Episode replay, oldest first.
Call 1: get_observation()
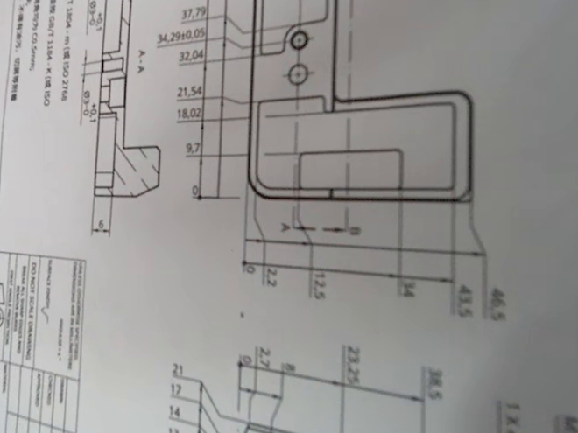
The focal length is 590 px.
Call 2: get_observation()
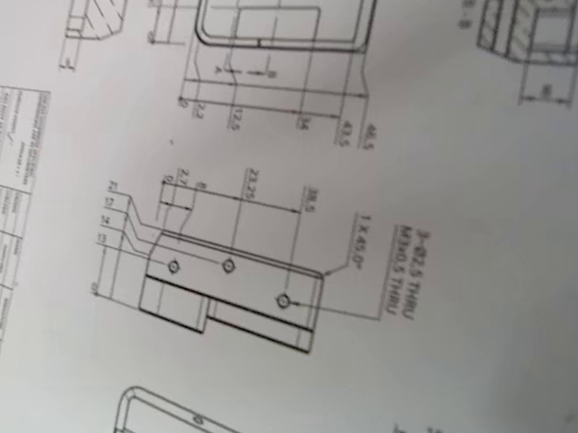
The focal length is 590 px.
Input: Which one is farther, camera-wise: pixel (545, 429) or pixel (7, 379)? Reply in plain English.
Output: Pixel (7, 379) is the more distant one.
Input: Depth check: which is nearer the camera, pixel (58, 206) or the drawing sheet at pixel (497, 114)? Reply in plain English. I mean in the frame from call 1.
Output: Pretty sure it's the drawing sheet at pixel (497, 114).
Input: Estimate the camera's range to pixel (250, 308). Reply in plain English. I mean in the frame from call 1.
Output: Somewhere near 138 mm.
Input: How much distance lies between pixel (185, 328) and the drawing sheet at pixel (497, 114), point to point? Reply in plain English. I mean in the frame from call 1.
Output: roughly 79 mm
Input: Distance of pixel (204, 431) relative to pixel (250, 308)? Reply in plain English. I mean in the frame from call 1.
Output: About 30 mm apart.
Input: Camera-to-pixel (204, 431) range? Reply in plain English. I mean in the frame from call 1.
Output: 140 mm, roughly.
